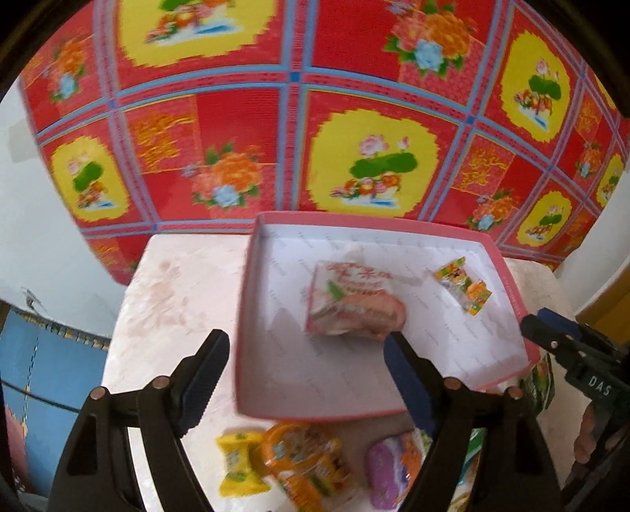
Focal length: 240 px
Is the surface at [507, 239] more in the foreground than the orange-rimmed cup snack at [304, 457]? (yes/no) No
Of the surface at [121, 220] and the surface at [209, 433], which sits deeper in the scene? surface at [121, 220]
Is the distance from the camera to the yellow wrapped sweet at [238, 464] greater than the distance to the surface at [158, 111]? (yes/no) No
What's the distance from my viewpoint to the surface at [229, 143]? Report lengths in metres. 0.166
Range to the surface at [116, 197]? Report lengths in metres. 0.189
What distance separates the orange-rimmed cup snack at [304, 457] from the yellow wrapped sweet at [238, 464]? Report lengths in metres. 0.041
